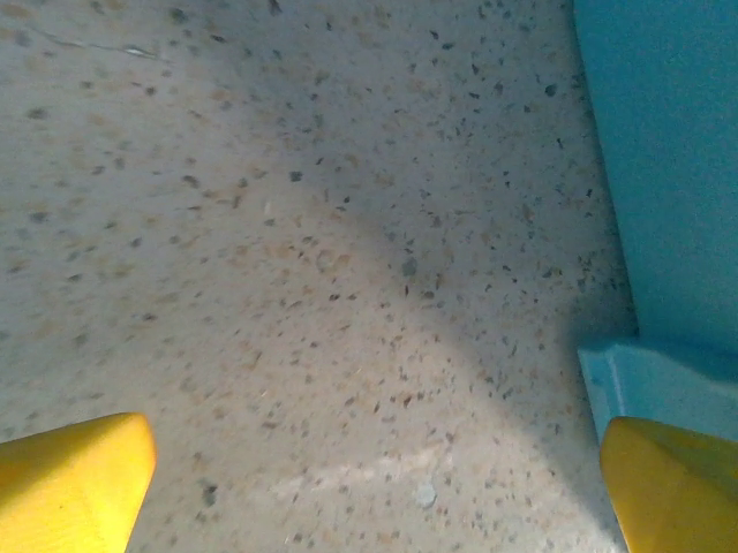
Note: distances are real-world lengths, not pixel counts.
**Between pixel column 156, row 110 and pixel column 462, row 447, what's the distance? Reply in plain English.**
The Euclidean distance from pixel column 156, row 110 to pixel column 462, row 447 measures 12.5 cm.

**Does pixel column 292, row 211 appear closer to the camera than pixel column 462, row 447 in this picture?**
Yes

**what depth is pixel column 435, row 40 at
Reply in plain English.**
Along the camera's viewing axis, pixel column 435, row 40 is 11.5 cm out.

**From where this photo was taken, how far away is pixel column 156, row 110? Reply in plain English.**
The camera sees pixel column 156, row 110 at a depth of 10.6 cm.

**How far into the scene is pixel column 117, row 160, counting from the camera? Reply in plain English.**
The camera is separated from pixel column 117, row 160 by 10.6 cm.

**What distance separates pixel column 339, row 51 from the camera? Reply in plain English.**
By my estimate, pixel column 339, row 51 is 11.1 cm from the camera.

**how far apart pixel column 117, row 160 and pixel column 59, row 311
Reply in plain English.**
Taking depth into account, pixel column 117, row 160 and pixel column 59, row 311 are 4.0 cm apart.

